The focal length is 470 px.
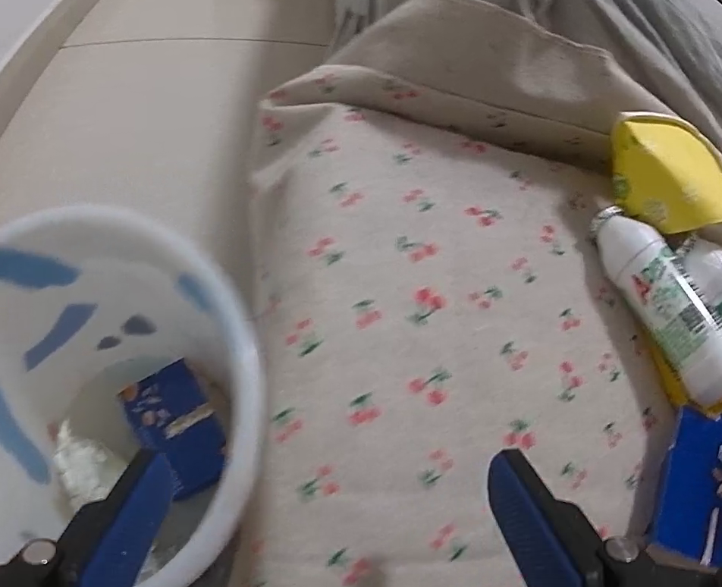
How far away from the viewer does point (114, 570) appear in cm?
6.6

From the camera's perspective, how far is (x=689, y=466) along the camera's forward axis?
16.5 centimetres

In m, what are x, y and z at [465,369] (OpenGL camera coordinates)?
(0.043, -0.030, -0.185)

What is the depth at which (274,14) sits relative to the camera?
0.839 meters

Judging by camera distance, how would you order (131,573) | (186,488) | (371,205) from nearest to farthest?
(131,573), (371,205), (186,488)

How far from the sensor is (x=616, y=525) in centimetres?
16.6

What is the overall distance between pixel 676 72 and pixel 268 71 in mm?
667

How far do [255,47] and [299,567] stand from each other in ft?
2.802

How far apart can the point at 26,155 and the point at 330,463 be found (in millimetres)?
705

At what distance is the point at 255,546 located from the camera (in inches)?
5.65

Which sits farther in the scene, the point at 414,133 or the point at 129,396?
the point at 129,396

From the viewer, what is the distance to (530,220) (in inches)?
9.24

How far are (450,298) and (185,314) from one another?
0.130 m

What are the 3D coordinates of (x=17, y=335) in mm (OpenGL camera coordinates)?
(-202, -20, -220)

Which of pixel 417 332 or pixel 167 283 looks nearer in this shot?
pixel 417 332

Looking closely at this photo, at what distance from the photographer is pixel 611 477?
0.177 m

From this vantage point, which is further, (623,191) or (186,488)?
(186,488)

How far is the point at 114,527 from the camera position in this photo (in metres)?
0.069

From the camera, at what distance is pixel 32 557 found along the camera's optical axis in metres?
0.056

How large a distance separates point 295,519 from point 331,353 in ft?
0.206

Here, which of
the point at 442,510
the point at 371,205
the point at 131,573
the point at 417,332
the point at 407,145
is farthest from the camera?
the point at 407,145

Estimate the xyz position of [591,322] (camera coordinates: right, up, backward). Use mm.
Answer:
(116, -12, -213)

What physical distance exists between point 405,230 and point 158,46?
78.7 cm
